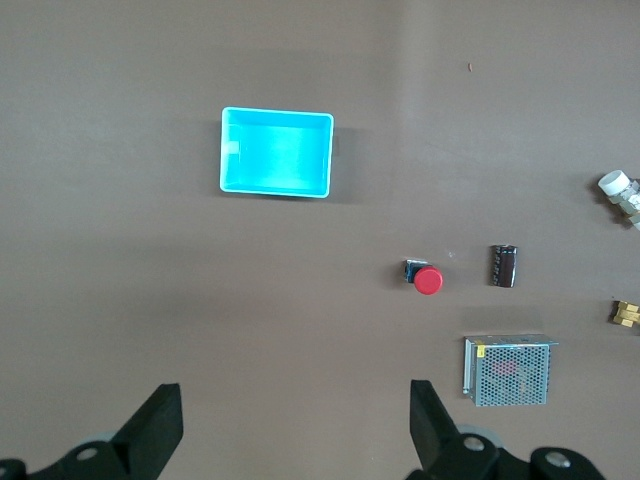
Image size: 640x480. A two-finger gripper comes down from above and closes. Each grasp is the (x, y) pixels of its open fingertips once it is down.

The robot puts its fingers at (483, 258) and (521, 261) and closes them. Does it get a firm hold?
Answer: Yes

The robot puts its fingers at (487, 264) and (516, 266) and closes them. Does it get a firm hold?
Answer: Yes

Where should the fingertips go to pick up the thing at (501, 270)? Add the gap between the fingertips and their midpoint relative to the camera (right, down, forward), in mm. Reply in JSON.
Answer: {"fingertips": [[483, 263], [519, 260]], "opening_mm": 56, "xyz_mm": [273, 27, 589]}

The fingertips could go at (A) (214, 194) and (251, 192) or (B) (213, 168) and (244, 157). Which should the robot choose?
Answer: B

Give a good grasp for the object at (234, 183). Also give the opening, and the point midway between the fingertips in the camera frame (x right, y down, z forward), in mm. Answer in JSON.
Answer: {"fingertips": [[279, 127], [280, 107]], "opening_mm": 28, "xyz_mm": [-59, -173, 528]}

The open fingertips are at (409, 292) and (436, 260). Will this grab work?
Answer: Yes

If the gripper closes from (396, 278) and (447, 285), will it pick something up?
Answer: Yes

